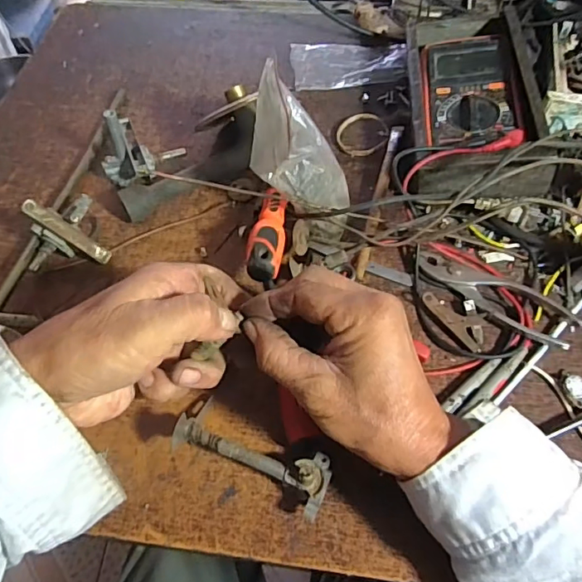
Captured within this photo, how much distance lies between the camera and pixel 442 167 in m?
0.418

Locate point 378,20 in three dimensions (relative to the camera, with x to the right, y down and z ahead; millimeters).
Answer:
(103, -319, 594)

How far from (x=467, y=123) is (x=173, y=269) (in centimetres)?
31.1

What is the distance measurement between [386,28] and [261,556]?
0.561 meters

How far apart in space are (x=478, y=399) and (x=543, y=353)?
0.220ft

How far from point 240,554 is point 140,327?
0.168 m

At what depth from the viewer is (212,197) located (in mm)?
474

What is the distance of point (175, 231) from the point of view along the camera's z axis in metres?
0.452

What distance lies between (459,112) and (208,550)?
0.413 m

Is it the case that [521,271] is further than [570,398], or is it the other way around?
[521,271]

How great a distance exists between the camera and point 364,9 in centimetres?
59.2

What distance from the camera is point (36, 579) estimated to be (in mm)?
1031

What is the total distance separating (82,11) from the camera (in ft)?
2.125

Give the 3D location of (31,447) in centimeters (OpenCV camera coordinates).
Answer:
(-12.8, 7.7, 24.8)

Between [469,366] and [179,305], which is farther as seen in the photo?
[469,366]

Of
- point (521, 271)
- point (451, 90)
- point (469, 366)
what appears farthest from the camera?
point (451, 90)

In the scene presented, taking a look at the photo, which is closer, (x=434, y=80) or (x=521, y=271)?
(x=521, y=271)

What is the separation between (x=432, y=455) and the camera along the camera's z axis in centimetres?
26.3

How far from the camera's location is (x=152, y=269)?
0.937ft

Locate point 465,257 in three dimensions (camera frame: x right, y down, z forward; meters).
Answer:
(0.147, -0.028, 0.426)

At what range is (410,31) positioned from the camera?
519 millimetres

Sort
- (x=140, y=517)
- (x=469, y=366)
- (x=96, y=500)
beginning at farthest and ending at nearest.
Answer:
(x=469, y=366) > (x=140, y=517) > (x=96, y=500)

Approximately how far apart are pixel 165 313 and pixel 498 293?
0.280 m
